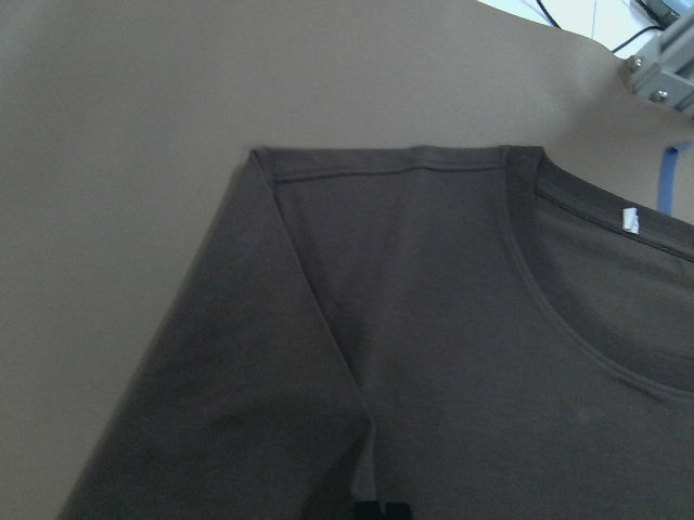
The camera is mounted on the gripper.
farther from lens, the spot at pixel column 136, row 26 or the spot at pixel column 487, row 53: The spot at pixel column 487, row 53.
farther from lens, the spot at pixel column 133, row 439 or the spot at pixel column 511, row 297: The spot at pixel column 511, row 297.
farther from lens, the spot at pixel column 28, row 148 or the spot at pixel column 600, row 254: The spot at pixel column 600, row 254.
the spot at pixel column 206, row 306 distance to camera: 21.7 centimetres.
